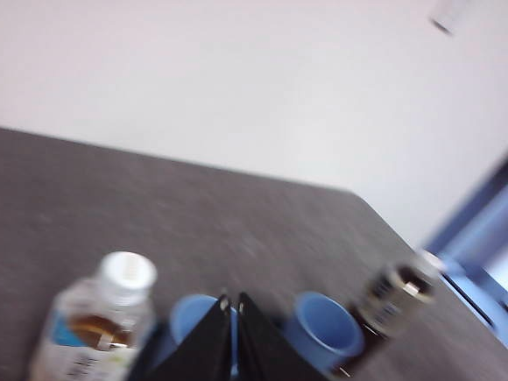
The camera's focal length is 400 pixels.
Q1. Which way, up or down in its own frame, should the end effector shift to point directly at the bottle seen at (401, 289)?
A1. Down

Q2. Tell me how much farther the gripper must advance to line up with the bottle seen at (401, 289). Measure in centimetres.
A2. 32.0 cm

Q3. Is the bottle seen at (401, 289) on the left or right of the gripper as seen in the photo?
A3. Right

